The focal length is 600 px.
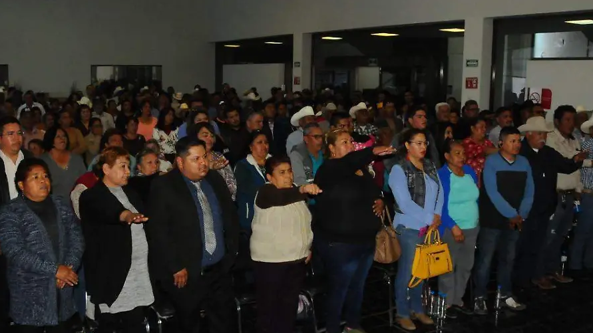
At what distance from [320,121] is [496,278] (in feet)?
9.26

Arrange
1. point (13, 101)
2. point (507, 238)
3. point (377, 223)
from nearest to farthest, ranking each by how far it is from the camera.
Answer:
point (377, 223) → point (507, 238) → point (13, 101)

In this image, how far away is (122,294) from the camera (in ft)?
12.5

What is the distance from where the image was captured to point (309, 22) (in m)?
14.3

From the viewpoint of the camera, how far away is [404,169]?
16.3 feet

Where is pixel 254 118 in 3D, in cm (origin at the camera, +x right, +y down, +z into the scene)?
(-48, -55, 691)

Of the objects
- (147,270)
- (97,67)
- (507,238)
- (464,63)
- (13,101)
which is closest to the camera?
(147,270)

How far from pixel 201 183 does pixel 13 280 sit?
1.33 m

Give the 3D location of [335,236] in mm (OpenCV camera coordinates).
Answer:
(293, 529, 4553)

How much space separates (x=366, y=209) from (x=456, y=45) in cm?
752

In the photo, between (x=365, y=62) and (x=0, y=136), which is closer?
(x=0, y=136)

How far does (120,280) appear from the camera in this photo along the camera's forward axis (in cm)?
377

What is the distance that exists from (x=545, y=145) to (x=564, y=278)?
152 centimetres

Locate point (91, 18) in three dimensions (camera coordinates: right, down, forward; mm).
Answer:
(-5977, -4308, 17339)

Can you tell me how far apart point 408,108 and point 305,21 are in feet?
16.2

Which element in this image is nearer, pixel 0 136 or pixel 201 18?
pixel 0 136

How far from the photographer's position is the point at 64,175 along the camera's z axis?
539 cm

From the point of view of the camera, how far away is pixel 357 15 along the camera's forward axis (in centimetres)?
1279

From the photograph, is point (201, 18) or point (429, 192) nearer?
point (429, 192)

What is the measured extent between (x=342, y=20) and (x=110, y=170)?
1015 cm

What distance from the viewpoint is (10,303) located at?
3.82 m

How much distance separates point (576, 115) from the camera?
7.35 metres

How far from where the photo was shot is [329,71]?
14430mm
